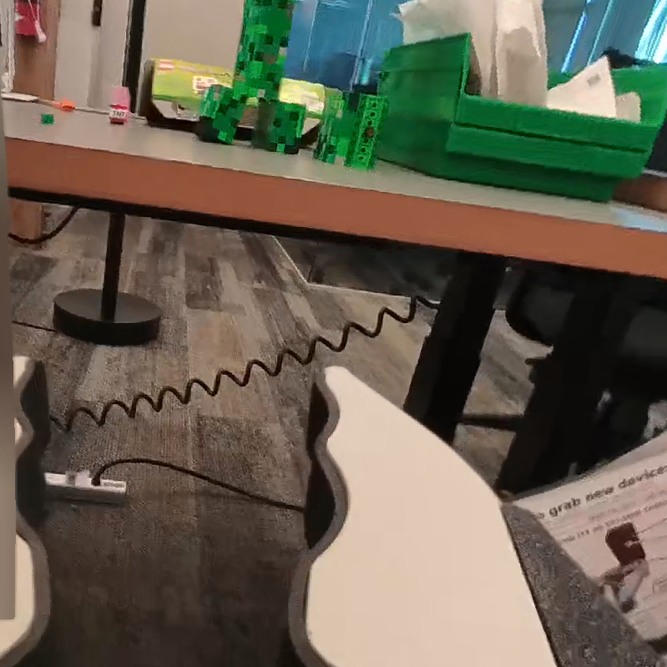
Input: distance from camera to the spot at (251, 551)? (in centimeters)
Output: 125.8 cm
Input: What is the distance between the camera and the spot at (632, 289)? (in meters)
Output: 0.917 m
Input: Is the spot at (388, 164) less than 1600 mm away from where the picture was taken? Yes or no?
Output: Yes
